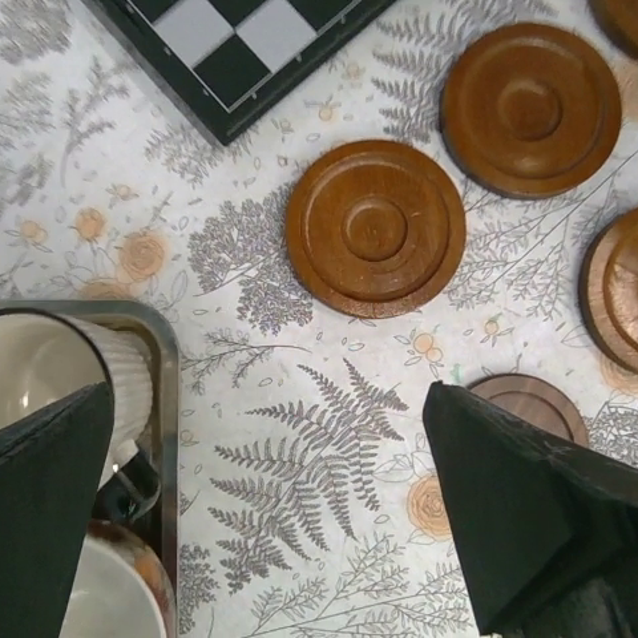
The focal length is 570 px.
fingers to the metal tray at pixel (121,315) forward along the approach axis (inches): 6
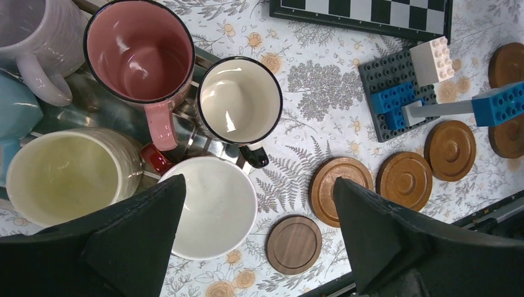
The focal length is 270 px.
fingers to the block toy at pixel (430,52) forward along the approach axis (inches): 11
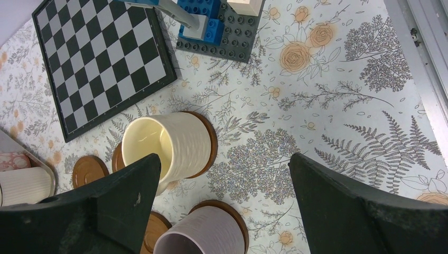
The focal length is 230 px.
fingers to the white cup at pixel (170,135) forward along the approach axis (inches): 4
